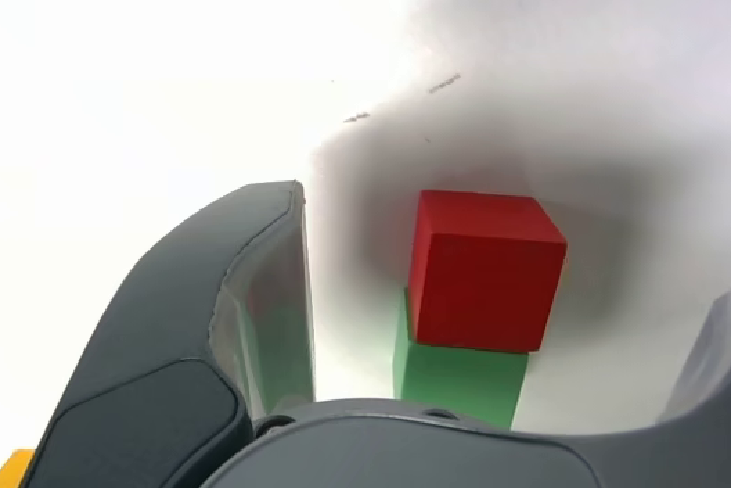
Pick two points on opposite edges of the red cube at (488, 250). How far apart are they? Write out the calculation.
Real span ≈ 5.3 cm
Opposite edges: (479, 349), (494, 196)
Span in pixels = sqrt((494 - 479)^2 + (349 - 196)^2) = 154 px
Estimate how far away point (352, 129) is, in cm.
19.1
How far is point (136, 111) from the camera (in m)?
0.199
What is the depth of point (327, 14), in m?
0.176
